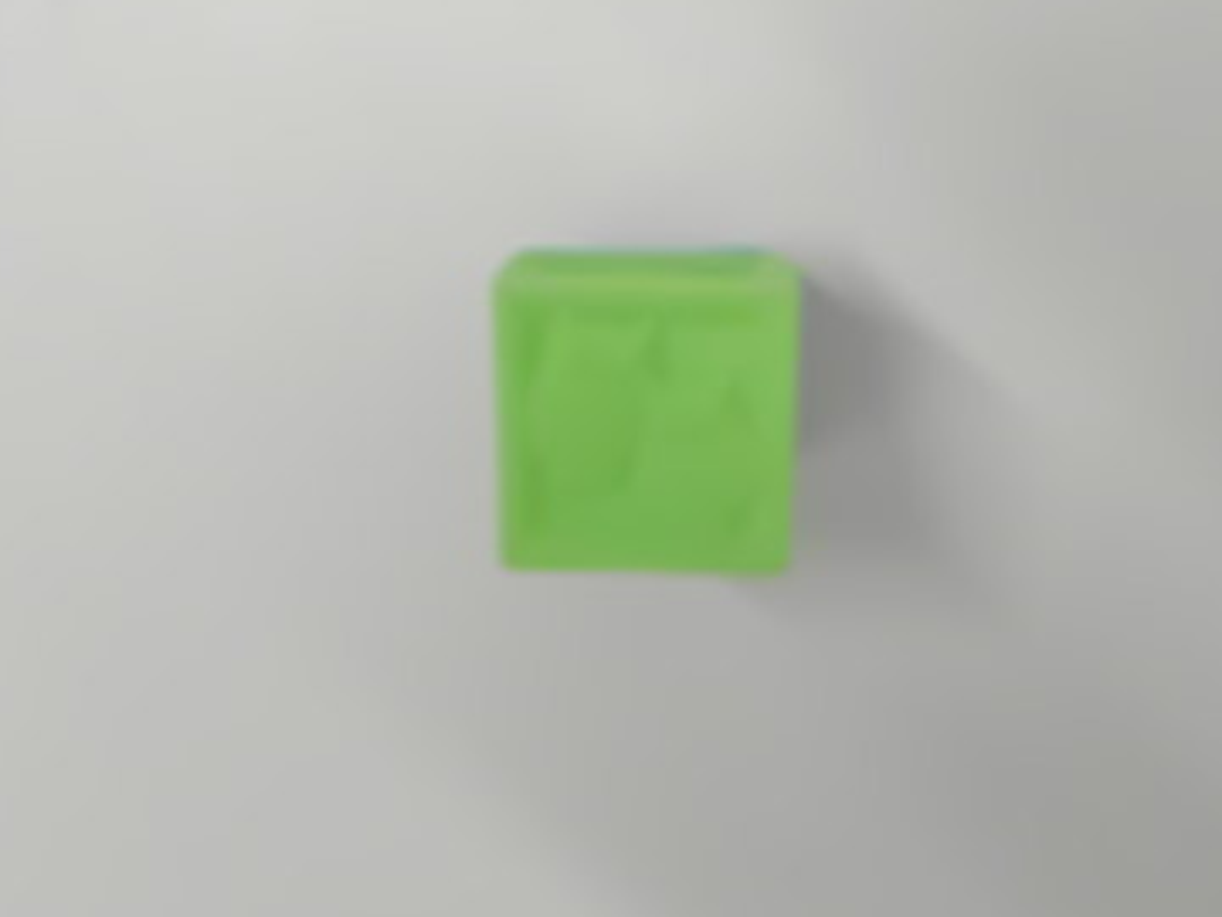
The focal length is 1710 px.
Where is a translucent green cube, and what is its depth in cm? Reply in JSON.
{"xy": [646, 365], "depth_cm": 30.7}
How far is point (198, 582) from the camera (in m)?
0.424
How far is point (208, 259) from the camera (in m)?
0.403
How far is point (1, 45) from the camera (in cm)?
39.0
